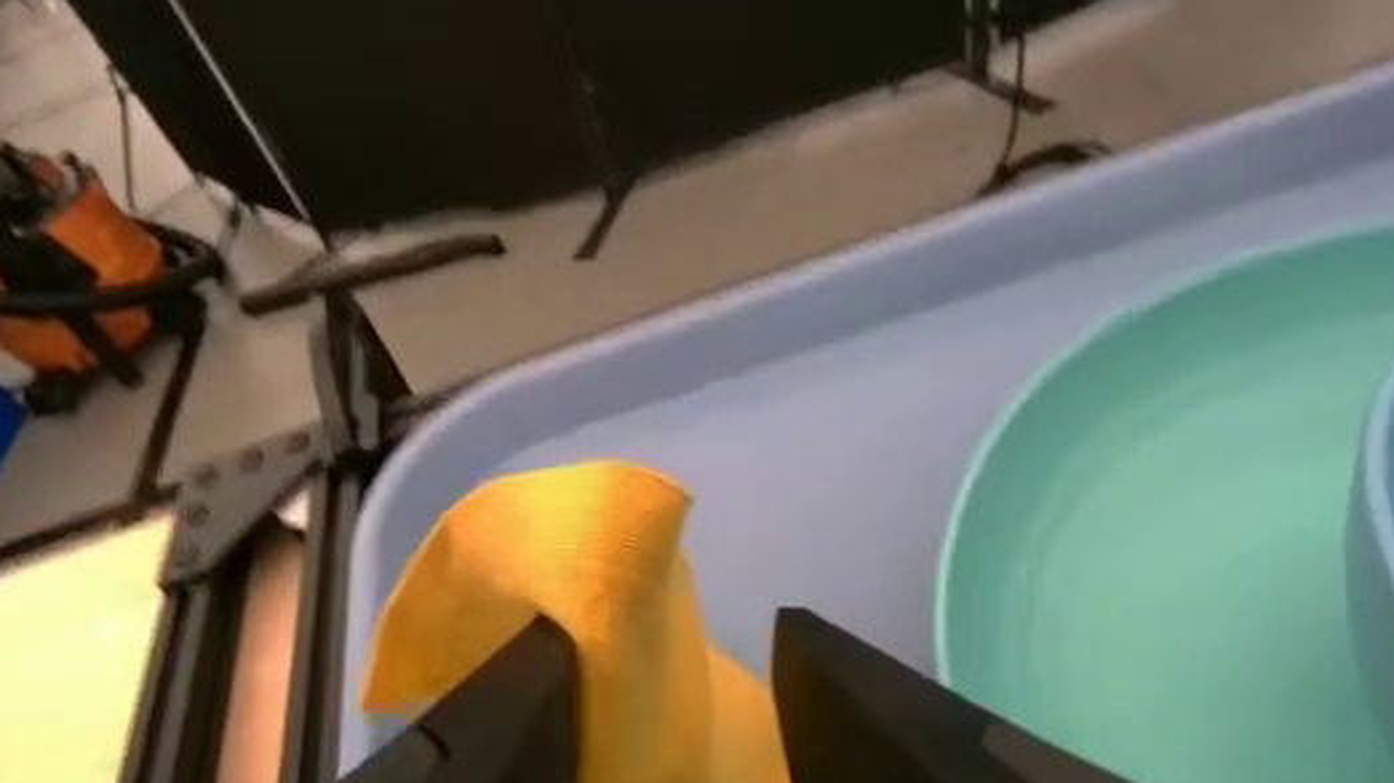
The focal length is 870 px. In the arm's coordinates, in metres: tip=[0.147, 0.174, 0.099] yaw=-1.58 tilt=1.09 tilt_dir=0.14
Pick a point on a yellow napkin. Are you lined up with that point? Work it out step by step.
Yellow napkin: pixel (578, 573)
Going straight down, the gripper lands at: (663, 639)
Gap right in the picture ≈ -0.008 m
Gap up in the picture ≈ 0.002 m
Picture right, in the arm's axes = (cos(yaw), sin(yaw)) = (cos(-1.58), sin(-1.58)) = (-0.009, -1.000)
Picture up, in the arm's axes = (-sin(yaw), cos(yaw)) = (1.000, -0.009)
Move = gap right * picture right + gap up * picture up = -0.008 * (-0.009, -1.000) + 0.002 * (1.000, -0.009) = (0.002, 0.008) m
New position = tip + move = (0.147, 0.174) + (0.002, 0.008) = (0.149, 0.182) m
Distance to move = sqrt(0.002^2 + 0.008^2) = 0.008 m
Lined up (within 0.02 m)? 0.008 < 0.02, so yes
